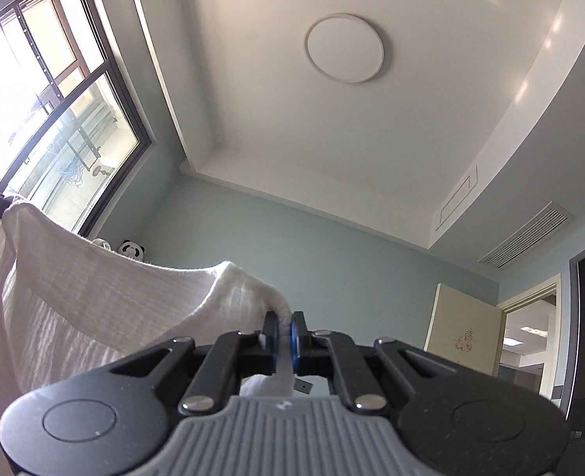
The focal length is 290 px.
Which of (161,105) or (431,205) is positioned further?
(431,205)

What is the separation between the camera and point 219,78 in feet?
6.508

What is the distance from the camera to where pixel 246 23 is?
4.854 ft

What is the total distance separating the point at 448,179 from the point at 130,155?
2608mm

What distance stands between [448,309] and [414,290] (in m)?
0.345

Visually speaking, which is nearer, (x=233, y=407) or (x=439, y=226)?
(x=233, y=407)

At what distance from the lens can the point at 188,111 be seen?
2158 mm

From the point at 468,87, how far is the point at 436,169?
797 mm

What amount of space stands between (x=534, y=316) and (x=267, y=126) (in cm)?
362.1

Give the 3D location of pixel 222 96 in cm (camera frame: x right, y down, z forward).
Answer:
(-56.3, -116.1, 215.9)

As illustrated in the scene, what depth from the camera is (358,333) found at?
215.3 centimetres

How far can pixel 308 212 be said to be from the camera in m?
2.655

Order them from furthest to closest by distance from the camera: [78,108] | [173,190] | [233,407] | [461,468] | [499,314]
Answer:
[173,190], [499,314], [78,108], [233,407], [461,468]

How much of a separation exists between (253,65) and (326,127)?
0.719 meters

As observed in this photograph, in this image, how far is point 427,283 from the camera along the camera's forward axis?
2341 mm

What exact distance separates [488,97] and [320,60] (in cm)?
105.3

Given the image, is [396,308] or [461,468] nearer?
[461,468]

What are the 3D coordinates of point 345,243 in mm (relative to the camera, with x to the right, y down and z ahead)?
(459, 49, 2521)

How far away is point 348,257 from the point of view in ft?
8.070

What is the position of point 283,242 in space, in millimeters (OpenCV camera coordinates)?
(-77, 36, 2516)

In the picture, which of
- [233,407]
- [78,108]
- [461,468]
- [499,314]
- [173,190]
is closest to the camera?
[461,468]

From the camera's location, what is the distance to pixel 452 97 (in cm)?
144.0

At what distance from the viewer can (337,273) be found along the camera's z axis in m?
2.396
